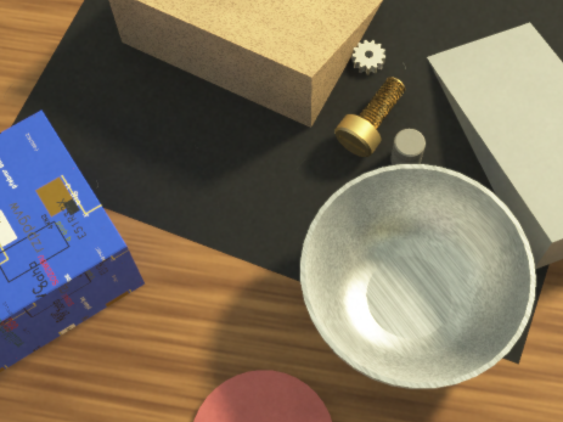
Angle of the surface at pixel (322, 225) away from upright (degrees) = 14
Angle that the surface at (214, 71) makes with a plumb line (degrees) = 0
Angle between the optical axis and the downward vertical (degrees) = 22
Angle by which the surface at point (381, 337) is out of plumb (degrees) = 78
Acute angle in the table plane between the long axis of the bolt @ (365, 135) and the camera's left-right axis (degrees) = 55
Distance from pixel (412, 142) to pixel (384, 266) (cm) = 9
